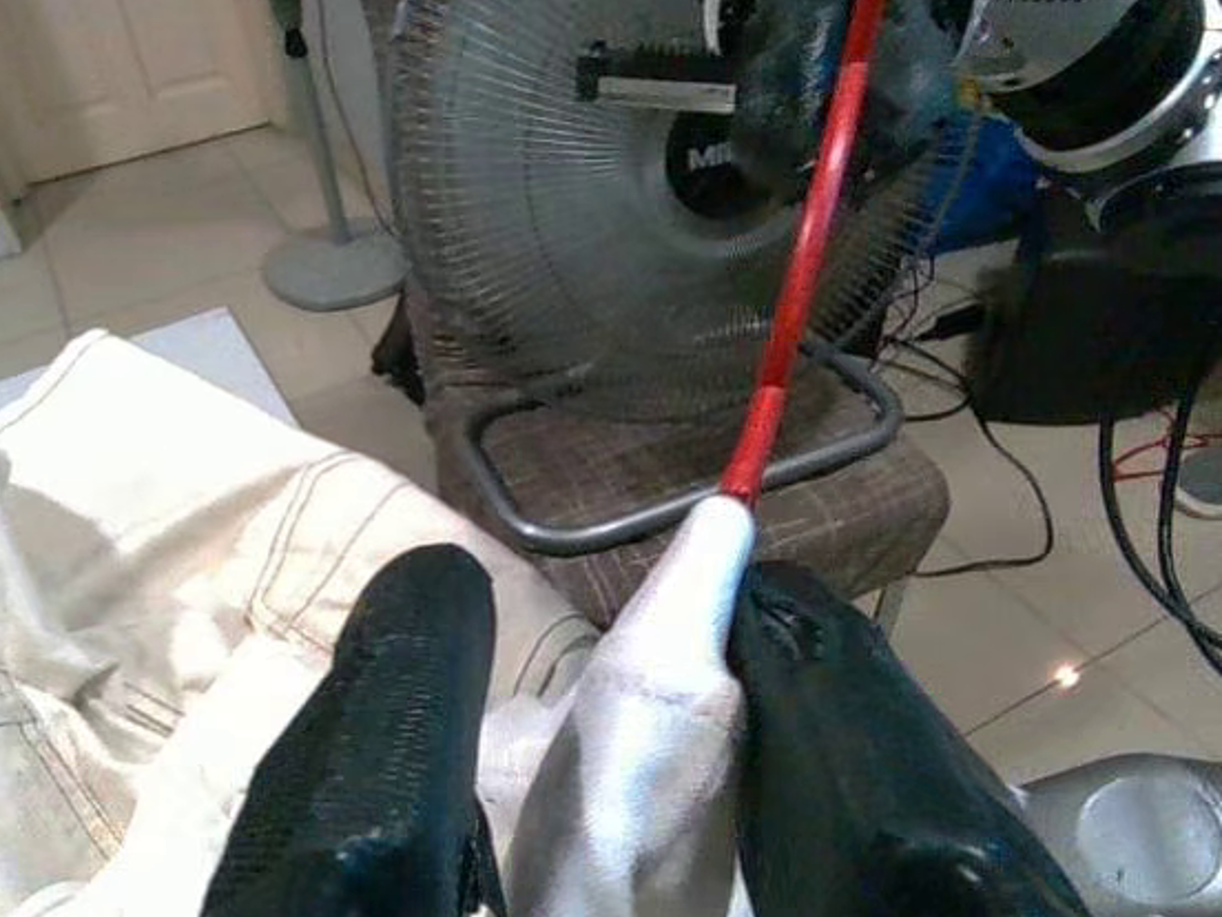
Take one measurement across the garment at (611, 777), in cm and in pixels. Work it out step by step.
Physical size ≈ 1.8 cm
Opposite edges: (543, 760), (734, 809)
Apparent size = sqrt((734 - 543)^2 + (809 - 760)^2) = 197 px
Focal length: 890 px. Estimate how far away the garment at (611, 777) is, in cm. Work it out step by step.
Depth = focal length * physical size / apparent size = 890 * 1.8 / 197 = 8.1 cm
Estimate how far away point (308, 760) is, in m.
0.07
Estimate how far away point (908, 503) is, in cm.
85.4
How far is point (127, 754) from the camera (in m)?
0.32
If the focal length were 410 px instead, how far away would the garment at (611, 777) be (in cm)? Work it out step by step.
Depth = focal length * physical size / apparent size = 410 * 1.8 / 197 = 3.7 cm
